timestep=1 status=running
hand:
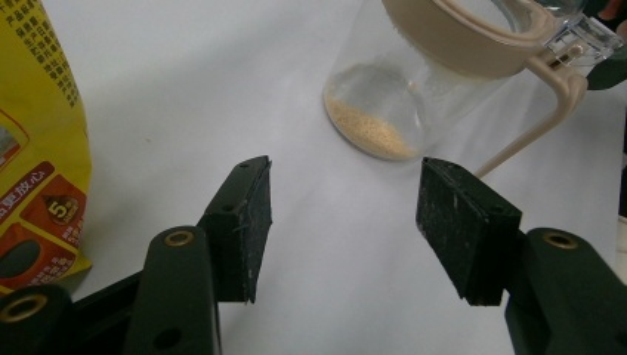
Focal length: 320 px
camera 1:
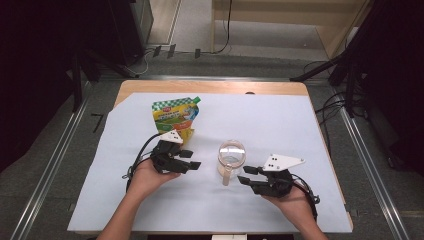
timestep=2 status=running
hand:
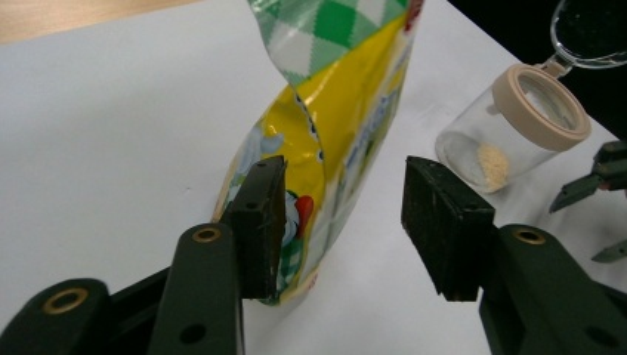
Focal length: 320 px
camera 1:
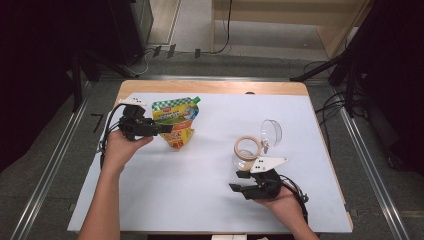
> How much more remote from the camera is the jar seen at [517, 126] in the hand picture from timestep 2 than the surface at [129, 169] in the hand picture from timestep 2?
3.9 centimeters
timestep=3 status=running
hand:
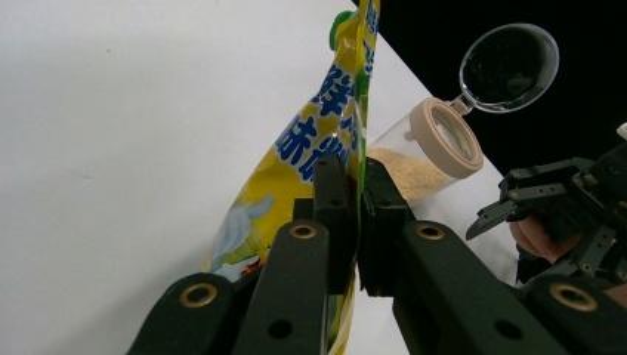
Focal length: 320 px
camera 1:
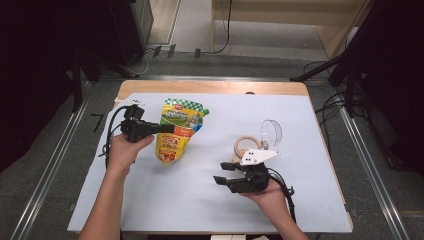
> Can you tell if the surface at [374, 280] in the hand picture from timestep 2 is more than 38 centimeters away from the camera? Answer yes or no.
no
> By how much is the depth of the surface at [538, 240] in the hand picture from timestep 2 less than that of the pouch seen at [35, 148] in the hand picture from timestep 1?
2.2 centimeters
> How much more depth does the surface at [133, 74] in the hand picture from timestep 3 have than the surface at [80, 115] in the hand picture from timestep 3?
3.7 centimeters
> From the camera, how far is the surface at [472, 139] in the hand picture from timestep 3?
30.8 centimeters
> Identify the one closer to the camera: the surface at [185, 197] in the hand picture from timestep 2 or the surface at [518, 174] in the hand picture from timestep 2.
the surface at [185, 197] in the hand picture from timestep 2
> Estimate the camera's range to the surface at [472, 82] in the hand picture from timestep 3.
31.3 centimeters
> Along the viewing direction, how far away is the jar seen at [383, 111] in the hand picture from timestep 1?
17.2 centimeters
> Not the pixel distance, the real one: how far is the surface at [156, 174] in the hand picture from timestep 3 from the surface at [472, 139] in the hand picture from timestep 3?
27.6 centimeters
